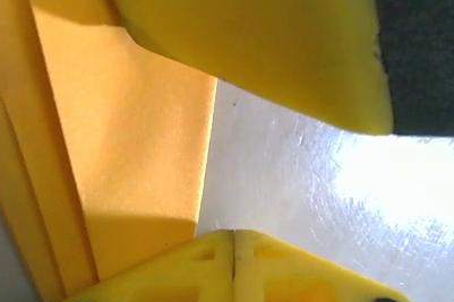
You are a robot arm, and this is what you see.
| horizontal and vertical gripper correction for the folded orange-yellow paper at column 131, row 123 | 17 millimetres to the left and 35 millimetres up |
